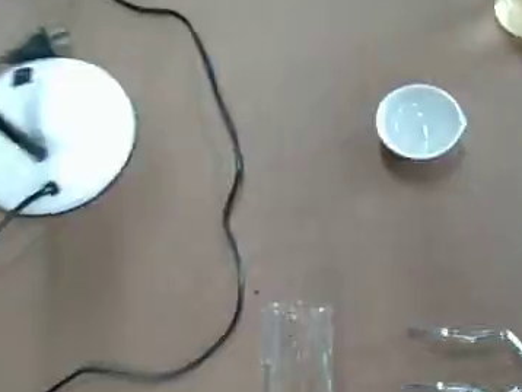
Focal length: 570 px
- closer one (the test tube located at (296, 330), the white dish located at (420, 120)): test tube
- grip width for the white dish located at (420, 120) (centimetres): 6.8
- range the test tube located at (296, 330) to the white dish located at (420, 120) (centimetres): 34.2
